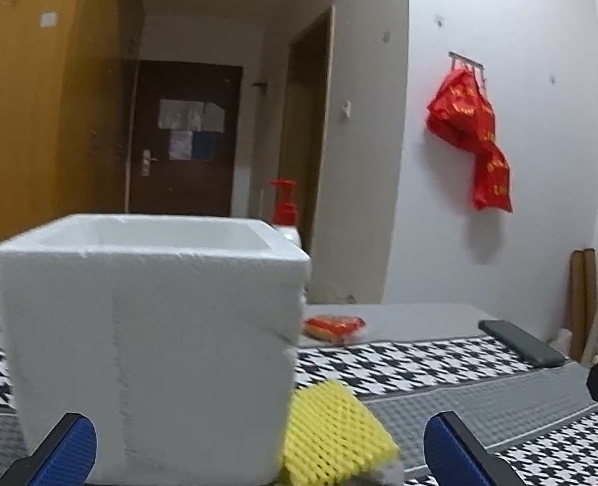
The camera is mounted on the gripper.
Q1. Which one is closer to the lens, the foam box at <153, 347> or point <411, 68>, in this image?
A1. the foam box at <153, 347>

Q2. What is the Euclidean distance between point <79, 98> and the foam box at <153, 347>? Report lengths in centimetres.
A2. about 162.6 cm

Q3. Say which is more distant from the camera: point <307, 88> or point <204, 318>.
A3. point <307, 88>

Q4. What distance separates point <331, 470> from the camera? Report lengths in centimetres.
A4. about 21.8 cm

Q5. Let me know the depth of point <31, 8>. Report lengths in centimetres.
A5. about 103.3 cm

